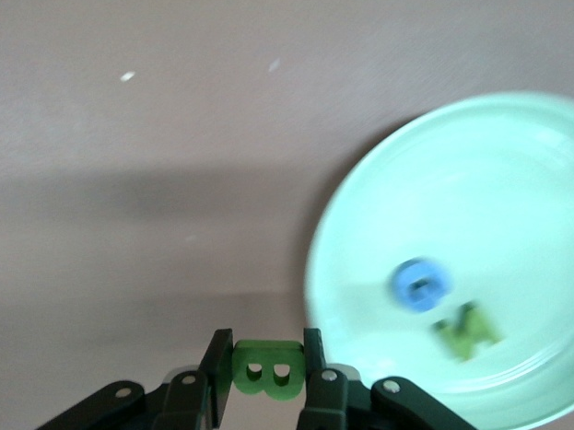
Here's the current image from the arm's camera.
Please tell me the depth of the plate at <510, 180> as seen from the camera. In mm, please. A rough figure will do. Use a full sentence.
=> From the lens, the plate at <510, 180> is about 202 mm away.
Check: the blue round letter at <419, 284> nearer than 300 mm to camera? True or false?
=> true
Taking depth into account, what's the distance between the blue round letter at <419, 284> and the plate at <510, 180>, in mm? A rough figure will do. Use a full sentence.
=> Taking depth into account, the blue round letter at <419, 284> and the plate at <510, 180> are 79 mm apart.
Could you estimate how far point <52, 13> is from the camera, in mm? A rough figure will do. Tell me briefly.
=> The camera depth at point <52, 13> is 190 mm.
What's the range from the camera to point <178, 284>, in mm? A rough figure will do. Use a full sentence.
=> In this image, the depth of point <178, 284> is roughly 218 mm.
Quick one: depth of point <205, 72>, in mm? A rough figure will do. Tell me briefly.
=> Point <205, 72> lies at roughly 195 mm from the camera.
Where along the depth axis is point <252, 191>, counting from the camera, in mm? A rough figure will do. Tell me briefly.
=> In camera coordinates, point <252, 191> has a depth of 207 mm.
